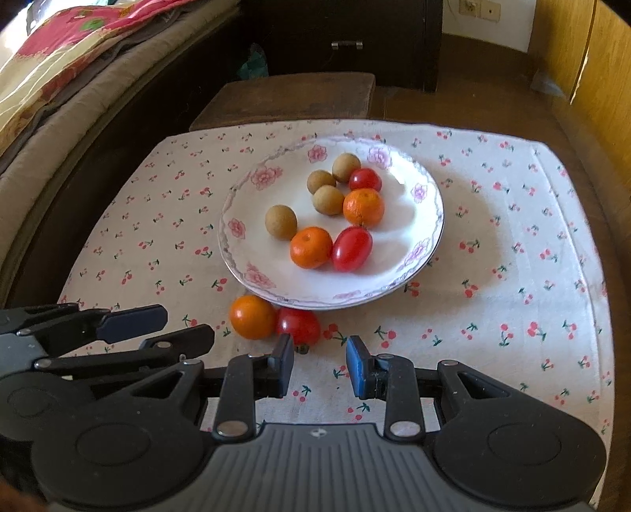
Q1. How far is the loose tomato near (299, 325) from where the picture was taken?
A1. Somewhere near 19.1 centimetres.

Q2. What's the distance from my viewpoint to the white flowered plate near (252, 221)?
A2. It's about 25.7 centimetres away.

Q3. I need to know if point (236, 223) is closer than 50 centimetres to the camera. (yes/no)
A3. yes

Q4. Please compute the straight-line distance between the loose tomato near (299, 325) and the white flowered plate near (252, 221).
A4. About 11.4 centimetres, straight-line.

Q5. Give me the depth of point (240, 193).
A5. Around 25.7 centimetres.

Q6. the depth at point (158, 261)?
A6. Maybe 26.5 centimetres.

